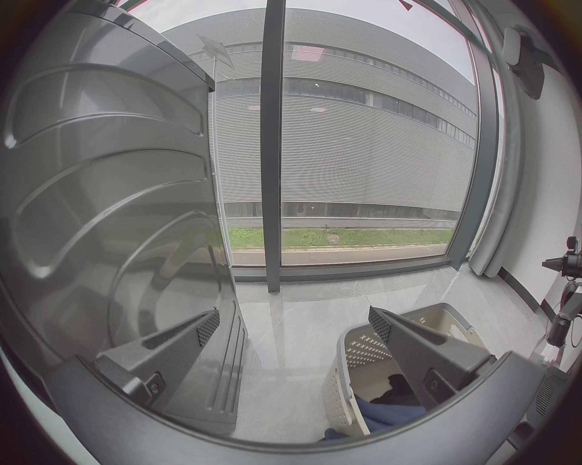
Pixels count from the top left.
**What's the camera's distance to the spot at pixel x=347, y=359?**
About 36.4 cm

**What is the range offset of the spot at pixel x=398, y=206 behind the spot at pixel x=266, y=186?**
About 23.8 cm

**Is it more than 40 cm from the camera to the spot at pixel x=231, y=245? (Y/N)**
Y

